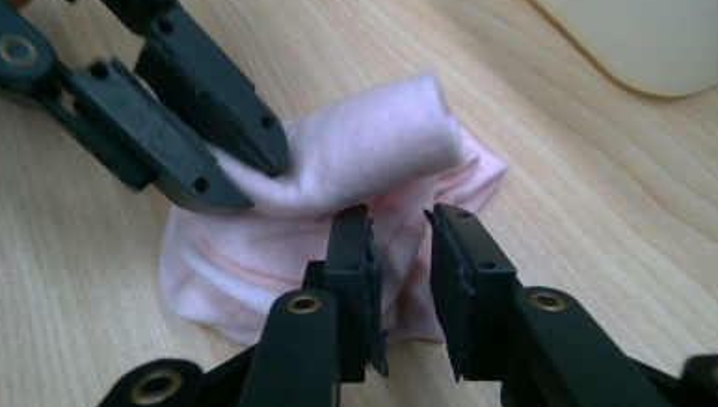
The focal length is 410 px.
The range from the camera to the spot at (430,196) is 10.4 cm.
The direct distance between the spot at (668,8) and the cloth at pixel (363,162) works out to 12.7 cm.
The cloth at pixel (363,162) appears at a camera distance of 7.9 cm.
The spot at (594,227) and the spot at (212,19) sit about 16.8 cm from each other.
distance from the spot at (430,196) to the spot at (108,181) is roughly 10.4 cm
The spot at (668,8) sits 13.1 cm from the camera.
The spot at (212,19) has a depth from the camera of 17.3 cm.
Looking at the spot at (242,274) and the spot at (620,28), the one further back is the spot at (620,28).
